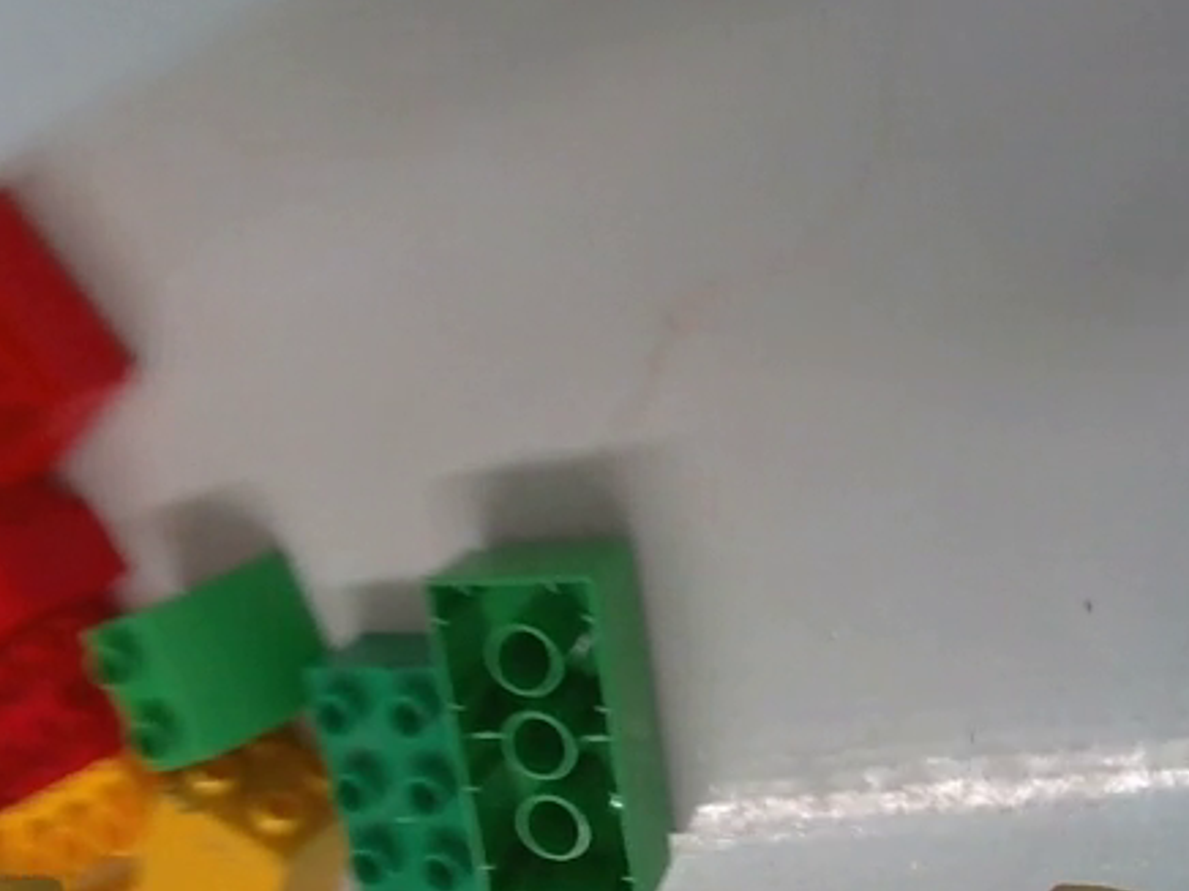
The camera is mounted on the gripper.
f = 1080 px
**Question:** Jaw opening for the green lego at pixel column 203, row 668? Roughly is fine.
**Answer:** For the green lego at pixel column 203, row 668, the width is 0.04 m.

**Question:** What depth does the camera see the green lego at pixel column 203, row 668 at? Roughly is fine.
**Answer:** Measured from the camera, the green lego at pixel column 203, row 668 is 0.21 m away.

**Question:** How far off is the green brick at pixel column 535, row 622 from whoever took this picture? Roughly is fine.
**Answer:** Along the camera's viewing axis, the green brick at pixel column 535, row 622 is 0.18 m out.

